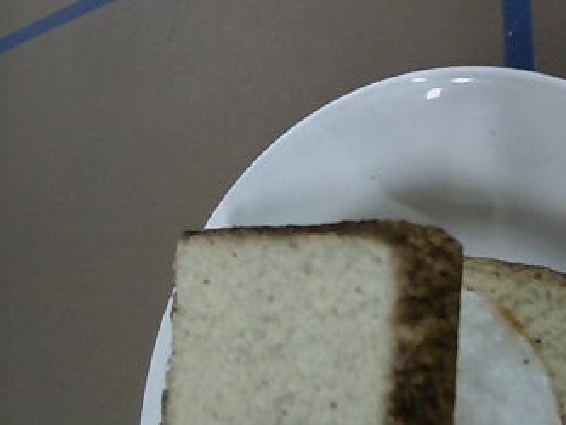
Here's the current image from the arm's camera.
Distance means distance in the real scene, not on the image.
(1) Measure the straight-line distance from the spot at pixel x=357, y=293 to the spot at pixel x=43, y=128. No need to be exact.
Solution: 0.34 m
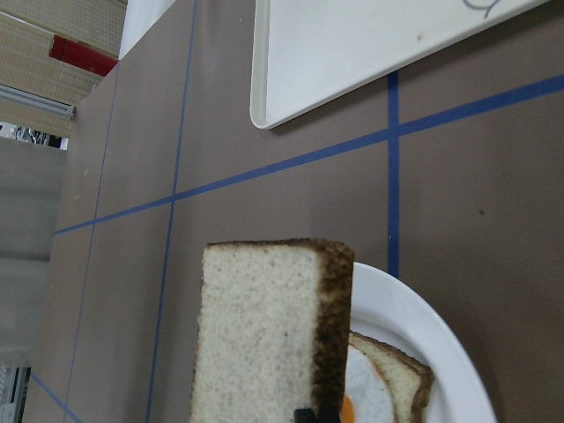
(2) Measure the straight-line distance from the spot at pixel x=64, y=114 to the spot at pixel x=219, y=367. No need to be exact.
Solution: 1.34 m
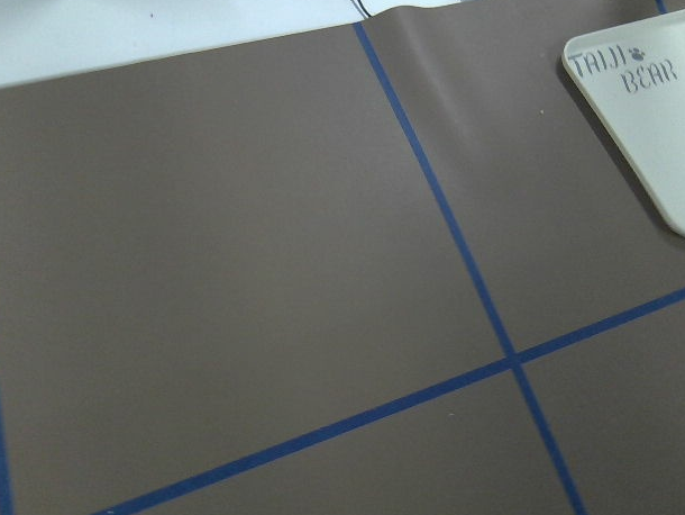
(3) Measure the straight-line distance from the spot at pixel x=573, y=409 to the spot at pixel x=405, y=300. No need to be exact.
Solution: 0.17 m
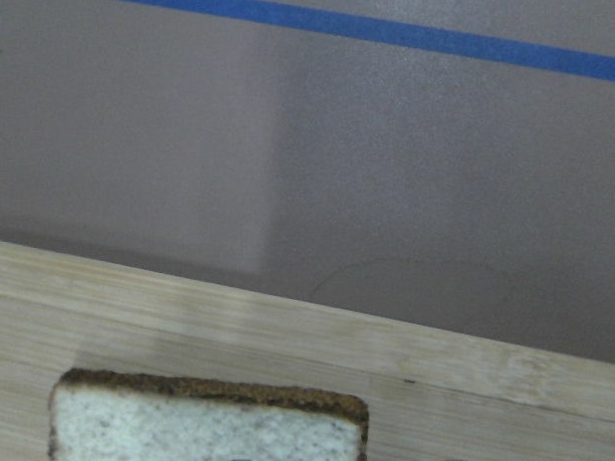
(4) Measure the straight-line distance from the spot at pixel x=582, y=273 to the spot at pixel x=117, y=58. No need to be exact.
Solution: 0.22 m
